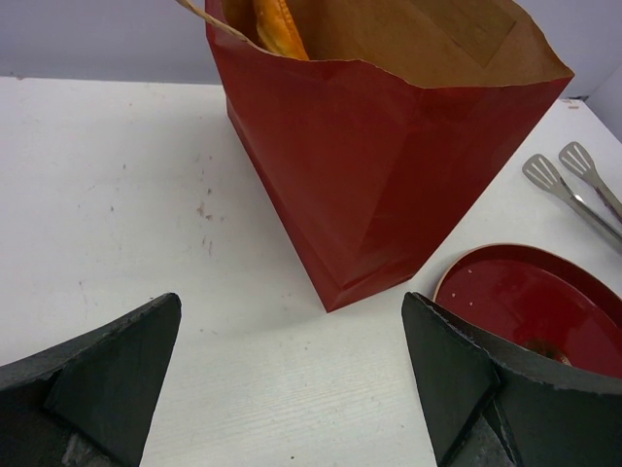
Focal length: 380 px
[INFO] deeper of the surface at (69, 192) and the surface at (22, 389): the surface at (69, 192)
[INFO] camera range to the surface at (327, 258): 13.9 inches
[INFO] camera-nearest of the surface at (578, 376) and the surface at (354, 328): the surface at (578, 376)
[INFO] the surface at (113, 135) ↔ the surface at (69, 192) distance: 3.8 inches
